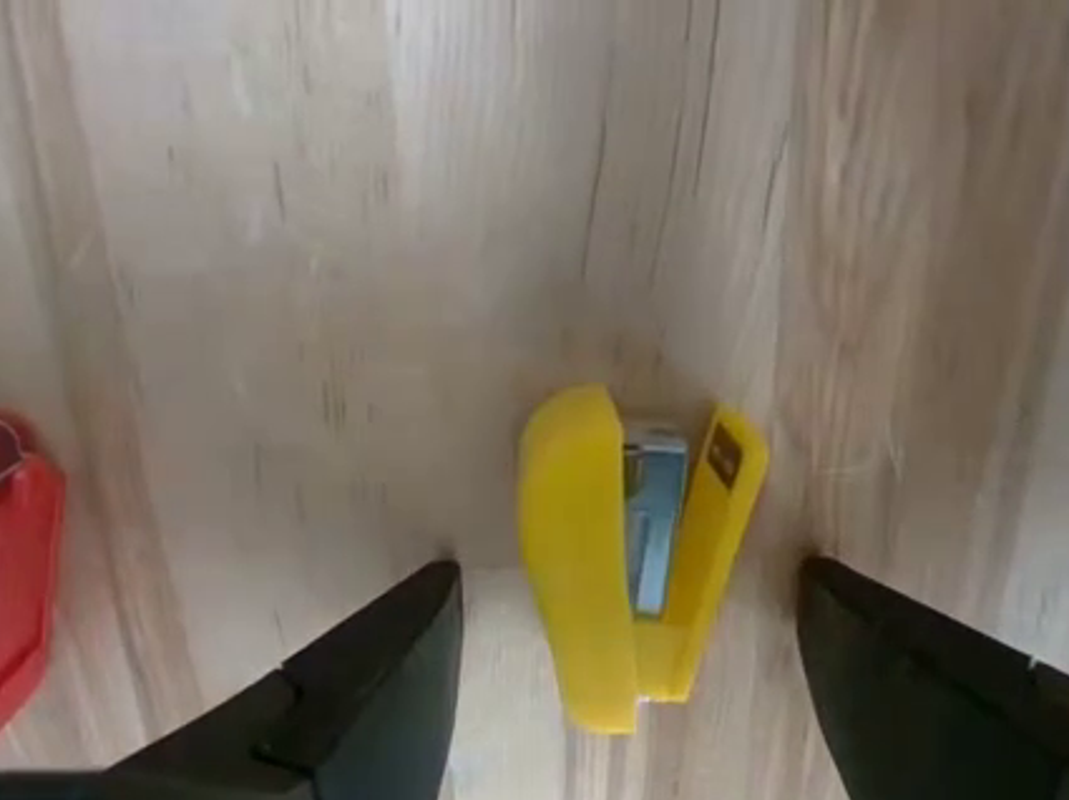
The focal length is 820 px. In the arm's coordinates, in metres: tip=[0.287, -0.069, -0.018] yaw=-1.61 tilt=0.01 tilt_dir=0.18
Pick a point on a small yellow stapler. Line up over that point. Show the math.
Small yellow stapler: pixel (630, 544)
Spot straight below the gripper: (642, 592)
Offset right in the image ≈ -0.003 m
Offset up in the image ≈ 0.013 m
Image right, in the arm's axes = (cos(yaw), sin(yaw)) = (cos(-1.61), sin(-1.61)) = (-0.039, -0.999)
Image up, in the arm's axes = (-sin(yaw), cos(yaw)) = (0.999, -0.039)
Move = offset right × image right + offset up × image up = -0.003 × (-0.039, -0.999) + 0.013 × (0.999, -0.039) = (0.013, 0.002) m
New position = tip + move = (0.287, -0.069) + (0.013, 0.002) = (0.300, -0.067) m
Distance to move = √(0.013² + 0.002²) = 0.013 m
Lined up already (within 0.02 m)? 0.013 < 0.02, so yes
